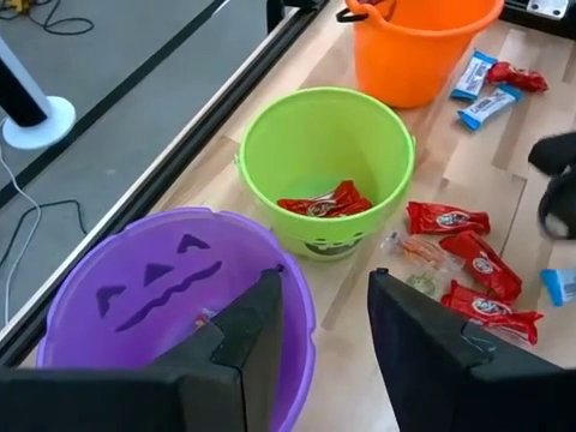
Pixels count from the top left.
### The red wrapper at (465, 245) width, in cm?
About 3.1 centimeters across.

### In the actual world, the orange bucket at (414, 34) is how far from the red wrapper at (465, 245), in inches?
About 8.5 inches, straight-line.

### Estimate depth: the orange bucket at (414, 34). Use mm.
Maybe 376 millimeters.

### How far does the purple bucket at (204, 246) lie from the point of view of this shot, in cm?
About 32.1 centimeters from the camera.

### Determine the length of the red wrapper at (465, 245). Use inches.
close to 3.2 inches

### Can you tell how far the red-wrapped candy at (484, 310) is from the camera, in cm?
About 35.9 centimeters.

